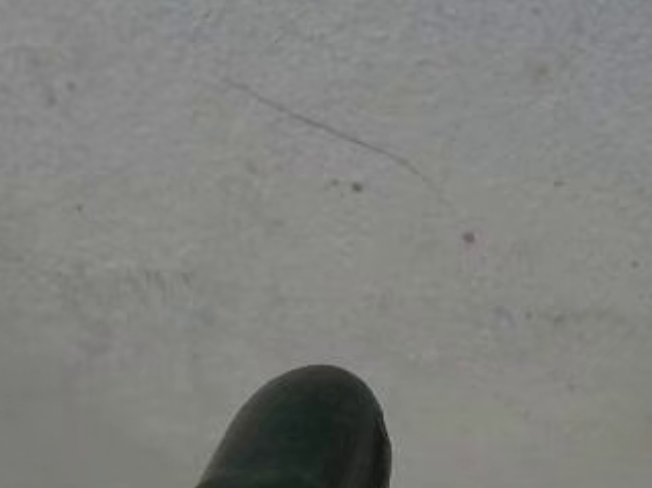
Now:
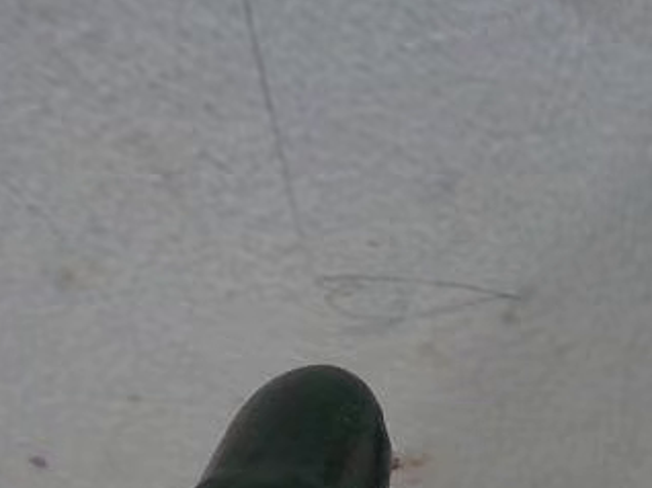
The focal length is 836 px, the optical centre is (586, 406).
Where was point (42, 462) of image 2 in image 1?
[471, 238]
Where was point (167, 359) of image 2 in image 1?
[595, 149]
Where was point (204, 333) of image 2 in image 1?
[630, 126]
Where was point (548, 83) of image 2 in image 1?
out of view
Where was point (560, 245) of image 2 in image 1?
out of view
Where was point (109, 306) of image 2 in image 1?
[565, 98]
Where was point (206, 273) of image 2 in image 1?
[647, 71]
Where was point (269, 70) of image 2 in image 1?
out of view
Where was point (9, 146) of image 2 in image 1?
out of view
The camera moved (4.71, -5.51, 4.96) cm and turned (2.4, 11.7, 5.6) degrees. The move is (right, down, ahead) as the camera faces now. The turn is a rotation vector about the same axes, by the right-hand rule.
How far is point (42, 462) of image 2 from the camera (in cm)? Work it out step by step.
Match in image 1: (471, 238)
Lens distortion: small
Without the rotation = (471, 238) rotated by (-2.4, -11.7, -5.6) degrees = (276, 287)
Shift in x = 276 - 42 = 234 px
Pixels from centre = 276 - 586 = -310 px
Depth = (focal length * move right - pixels from centre * move ahead) / shift = (836 * 4.71 - (-310) * 4.96) / 234 = (3937.56 - (-1537.6)) / 234 = 5475.16 / 234 = 23.4 cm
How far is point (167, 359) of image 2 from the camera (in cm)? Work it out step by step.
Match in image 1: (595, 149)
Lens distortion: small
Without the rotation = (595, 149) rotated by (-2.4, -11.7, -5.6) degrees = (399, 191)
Shift in x = 399 - 167 = 232 px
Pixels from centre = 399 - 586 = -187 px
Depth = (focal length * move right - pixels from centre * move ahead) / shift = (836 * 4.71 - (-187) * 4.96) / 232 = (3937.56 - (-927.52)) / 232 = 4865.08 / 232 = 21.0 cm
